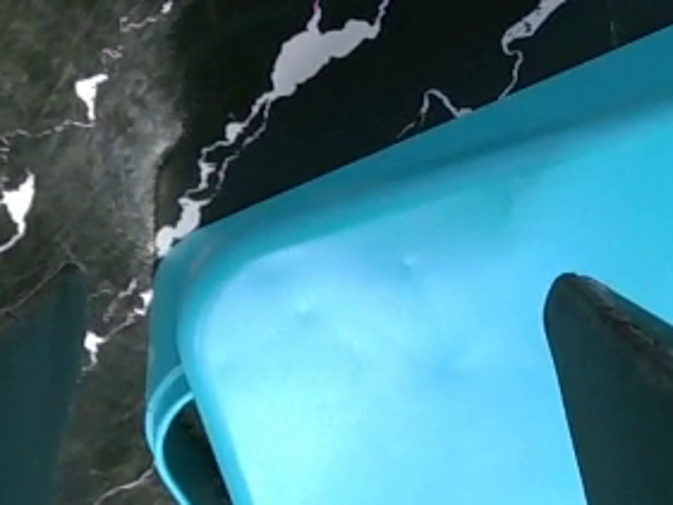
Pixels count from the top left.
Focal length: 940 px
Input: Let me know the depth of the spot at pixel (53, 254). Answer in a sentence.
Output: The spot at pixel (53, 254) is at a depth of 9.3 inches.
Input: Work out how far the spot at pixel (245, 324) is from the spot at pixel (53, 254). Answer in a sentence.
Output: As the crow flies, the spot at pixel (245, 324) to the spot at pixel (53, 254) is 3.4 inches.
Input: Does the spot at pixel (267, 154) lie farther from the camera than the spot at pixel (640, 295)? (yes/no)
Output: Yes
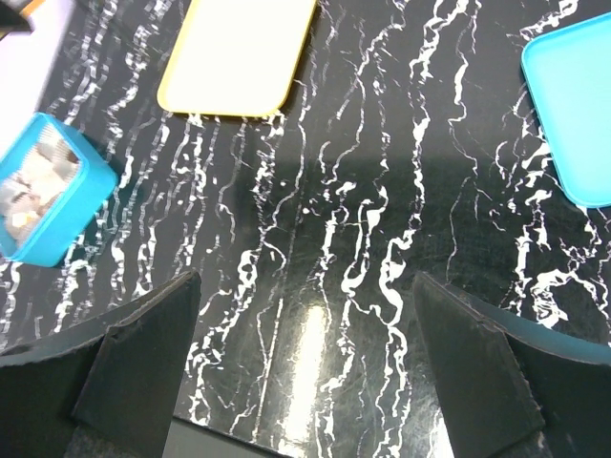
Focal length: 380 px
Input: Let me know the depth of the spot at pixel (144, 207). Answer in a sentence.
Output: The spot at pixel (144, 207) is at a depth of 21.0 inches.
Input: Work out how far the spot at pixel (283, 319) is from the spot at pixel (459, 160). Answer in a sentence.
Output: As the crow flies, the spot at pixel (283, 319) to the spot at pixel (459, 160) is 9.9 inches.
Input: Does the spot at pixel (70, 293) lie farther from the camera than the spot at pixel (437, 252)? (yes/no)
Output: Yes
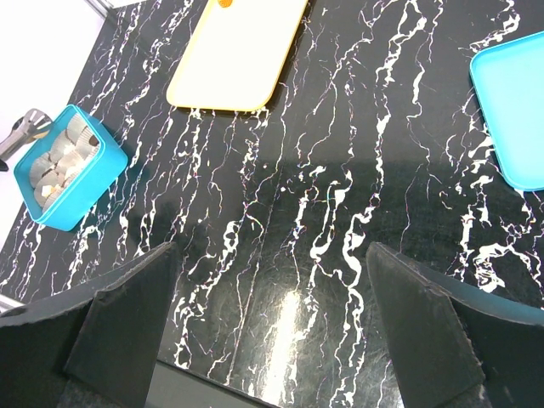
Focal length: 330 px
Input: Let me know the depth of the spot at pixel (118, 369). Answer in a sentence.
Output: The spot at pixel (118, 369) is at a depth of 3.7 inches.
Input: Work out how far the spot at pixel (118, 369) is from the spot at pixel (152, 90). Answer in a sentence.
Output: As the crow flies, the spot at pixel (118, 369) to the spot at pixel (152, 90) is 25.6 inches.
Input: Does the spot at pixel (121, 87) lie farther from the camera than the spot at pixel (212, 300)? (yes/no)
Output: Yes
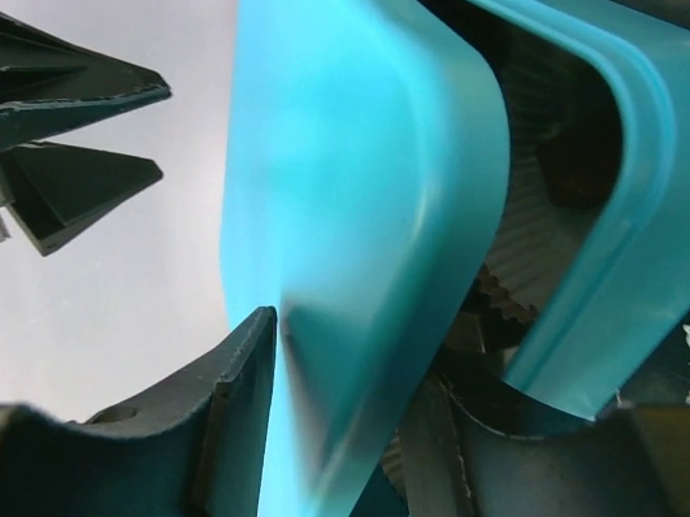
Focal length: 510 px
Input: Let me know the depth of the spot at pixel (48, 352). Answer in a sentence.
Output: The spot at pixel (48, 352) is at a depth of 17.3 inches.
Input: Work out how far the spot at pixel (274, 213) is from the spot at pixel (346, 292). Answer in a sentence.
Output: As the crow flies, the spot at pixel (274, 213) to the spot at pixel (346, 292) is 2.5 inches.
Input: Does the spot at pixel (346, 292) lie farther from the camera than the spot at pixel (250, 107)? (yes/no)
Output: No
